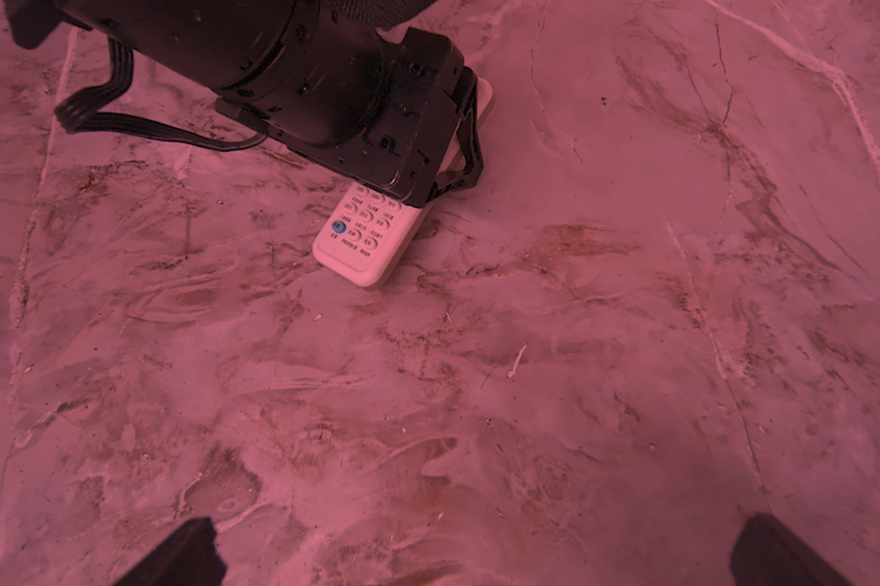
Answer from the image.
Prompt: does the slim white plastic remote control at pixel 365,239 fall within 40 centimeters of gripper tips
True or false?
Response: true

